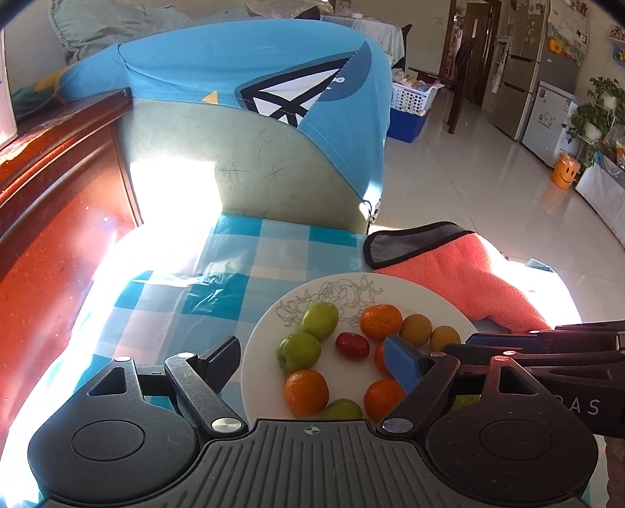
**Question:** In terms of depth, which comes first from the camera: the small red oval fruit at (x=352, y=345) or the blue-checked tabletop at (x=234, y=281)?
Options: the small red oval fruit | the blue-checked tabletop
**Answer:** the small red oval fruit

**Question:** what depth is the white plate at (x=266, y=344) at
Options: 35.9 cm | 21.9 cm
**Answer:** 21.9 cm

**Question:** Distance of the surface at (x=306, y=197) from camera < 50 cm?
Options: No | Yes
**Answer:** Yes

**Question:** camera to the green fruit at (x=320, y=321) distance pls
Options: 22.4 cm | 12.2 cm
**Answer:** 22.4 cm

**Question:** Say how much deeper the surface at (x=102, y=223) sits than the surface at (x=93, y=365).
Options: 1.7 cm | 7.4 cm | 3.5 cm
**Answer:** 7.4 cm

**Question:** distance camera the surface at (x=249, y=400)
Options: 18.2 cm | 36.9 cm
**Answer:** 18.2 cm

